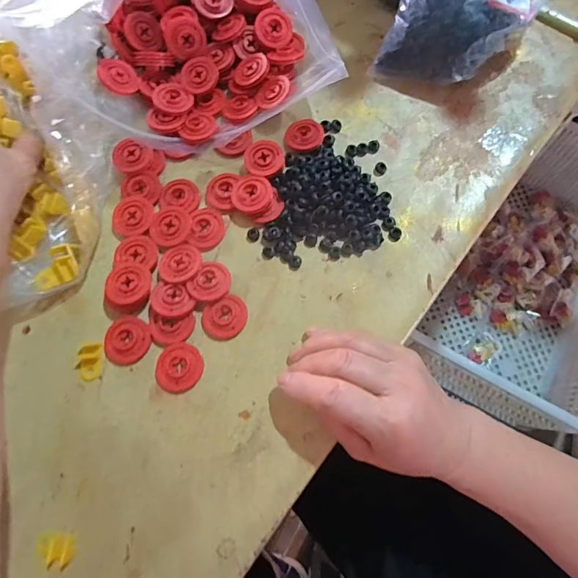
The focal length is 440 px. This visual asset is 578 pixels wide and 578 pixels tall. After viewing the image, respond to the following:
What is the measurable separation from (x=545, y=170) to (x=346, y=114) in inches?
35.78

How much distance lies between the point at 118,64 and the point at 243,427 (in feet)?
1.014

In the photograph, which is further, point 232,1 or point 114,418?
point 232,1

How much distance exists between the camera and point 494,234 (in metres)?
1.061

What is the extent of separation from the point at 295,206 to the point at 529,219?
1004 millimetres

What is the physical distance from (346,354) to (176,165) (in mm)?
217

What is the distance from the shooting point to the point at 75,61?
1.166ft

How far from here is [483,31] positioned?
32.6cm

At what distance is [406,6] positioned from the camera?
0.338 m

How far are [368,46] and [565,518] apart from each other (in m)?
0.409

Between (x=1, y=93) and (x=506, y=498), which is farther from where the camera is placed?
(x=1, y=93)

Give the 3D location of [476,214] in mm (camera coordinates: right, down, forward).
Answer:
(151, -60, 337)

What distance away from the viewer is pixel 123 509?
308mm

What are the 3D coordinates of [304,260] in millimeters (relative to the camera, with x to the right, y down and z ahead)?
(13, -23, 341)

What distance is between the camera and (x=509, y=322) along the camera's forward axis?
40.24 inches

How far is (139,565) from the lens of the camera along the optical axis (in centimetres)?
30.0

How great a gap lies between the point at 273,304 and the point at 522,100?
0.931 feet

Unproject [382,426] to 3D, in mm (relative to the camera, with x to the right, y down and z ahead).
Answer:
(56, 80, 261)

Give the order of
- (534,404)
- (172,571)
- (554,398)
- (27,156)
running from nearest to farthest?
1. (172,571)
2. (27,156)
3. (534,404)
4. (554,398)

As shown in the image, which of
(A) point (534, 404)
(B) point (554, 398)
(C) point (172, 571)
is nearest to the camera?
(C) point (172, 571)

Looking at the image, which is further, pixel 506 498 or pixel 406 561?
pixel 406 561

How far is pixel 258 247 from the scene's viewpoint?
0.347 m

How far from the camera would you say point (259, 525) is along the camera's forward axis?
299 millimetres
